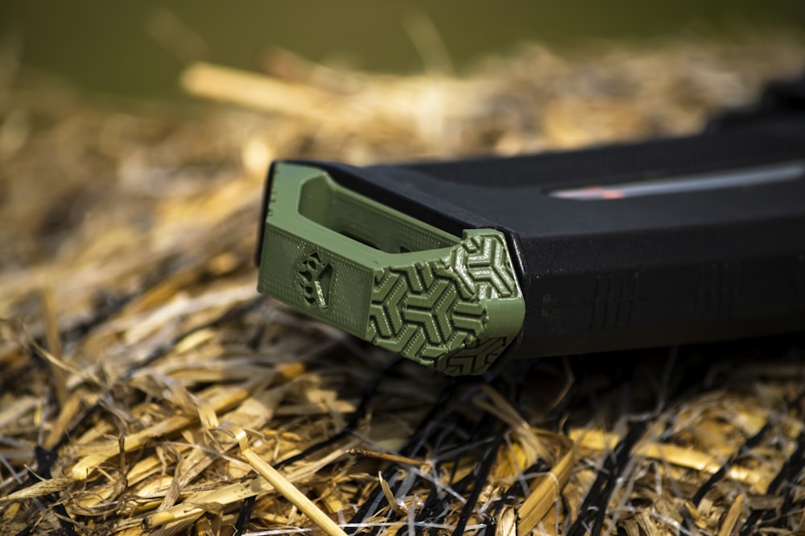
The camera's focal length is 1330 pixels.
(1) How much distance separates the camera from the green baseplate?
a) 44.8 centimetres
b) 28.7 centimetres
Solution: b
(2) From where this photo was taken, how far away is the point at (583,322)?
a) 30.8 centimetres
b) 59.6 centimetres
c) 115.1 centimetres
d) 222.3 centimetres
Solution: a
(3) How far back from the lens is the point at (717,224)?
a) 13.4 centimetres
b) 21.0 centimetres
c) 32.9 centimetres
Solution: c
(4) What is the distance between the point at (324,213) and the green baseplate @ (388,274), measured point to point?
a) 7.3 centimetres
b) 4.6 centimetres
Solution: b
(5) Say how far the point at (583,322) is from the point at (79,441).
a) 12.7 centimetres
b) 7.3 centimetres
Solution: a
